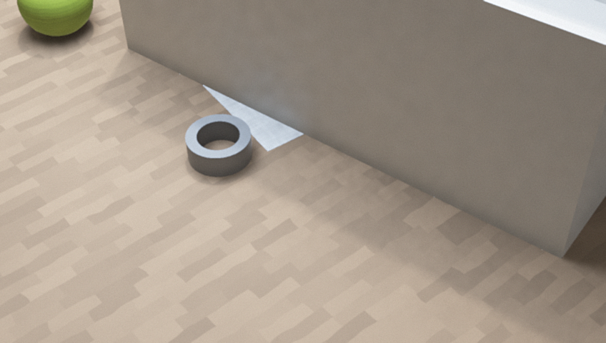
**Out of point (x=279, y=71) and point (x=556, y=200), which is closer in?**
Point (x=556, y=200).

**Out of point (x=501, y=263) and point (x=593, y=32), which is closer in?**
Point (x=593, y=32).

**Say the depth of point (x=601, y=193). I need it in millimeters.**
613 mm.

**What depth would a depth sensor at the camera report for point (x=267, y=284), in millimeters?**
581 mm.

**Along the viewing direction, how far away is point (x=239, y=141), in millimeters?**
652 mm.

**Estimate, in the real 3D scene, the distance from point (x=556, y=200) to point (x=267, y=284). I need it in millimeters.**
191 mm.

